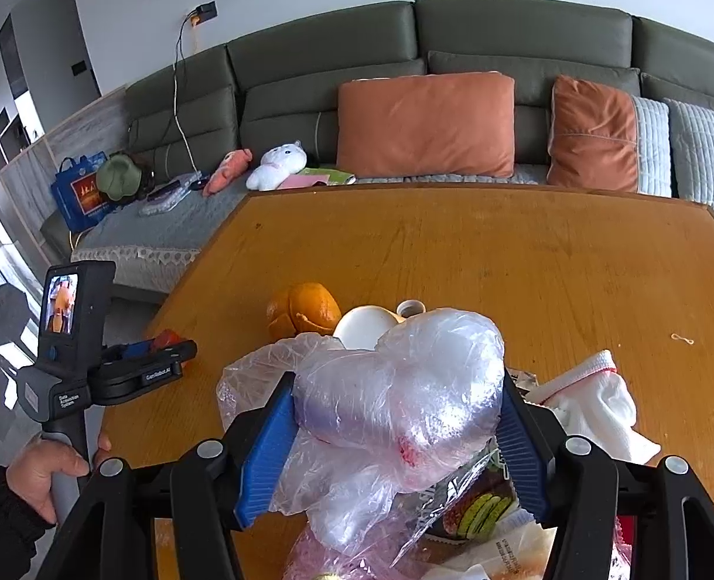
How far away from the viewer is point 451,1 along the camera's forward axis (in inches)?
34.62

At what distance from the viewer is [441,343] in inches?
4.53

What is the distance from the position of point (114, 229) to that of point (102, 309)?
4.546ft

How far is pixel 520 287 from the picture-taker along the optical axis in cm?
32.0

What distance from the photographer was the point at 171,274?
103.0 cm

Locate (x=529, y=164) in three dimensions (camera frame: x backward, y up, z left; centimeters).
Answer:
(-96.6, 38.8, -52.4)

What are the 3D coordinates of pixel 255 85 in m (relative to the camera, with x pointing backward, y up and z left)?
(-1.265, 0.832, 0.439)

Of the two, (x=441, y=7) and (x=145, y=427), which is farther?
(x=441, y=7)

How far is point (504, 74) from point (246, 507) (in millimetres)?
1220

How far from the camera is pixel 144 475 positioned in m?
0.073

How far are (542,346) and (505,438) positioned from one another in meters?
0.207

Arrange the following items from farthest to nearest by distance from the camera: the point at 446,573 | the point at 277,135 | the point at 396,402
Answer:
the point at 277,135 → the point at 446,573 → the point at 396,402

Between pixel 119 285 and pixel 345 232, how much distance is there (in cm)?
132.7

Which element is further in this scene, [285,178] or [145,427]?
[285,178]

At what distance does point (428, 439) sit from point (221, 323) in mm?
313

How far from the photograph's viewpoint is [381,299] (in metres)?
0.346

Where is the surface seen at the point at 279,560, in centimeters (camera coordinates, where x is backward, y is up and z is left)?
(-19.1, -18.4, 5.8)

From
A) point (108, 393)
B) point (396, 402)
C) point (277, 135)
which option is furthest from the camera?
point (277, 135)

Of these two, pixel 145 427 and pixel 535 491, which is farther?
pixel 145 427

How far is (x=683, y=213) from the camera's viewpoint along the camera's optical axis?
0.344 meters

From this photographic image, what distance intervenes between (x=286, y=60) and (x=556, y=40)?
0.976 meters

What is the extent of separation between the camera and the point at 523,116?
3.033 feet

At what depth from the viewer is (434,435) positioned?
0.102 metres
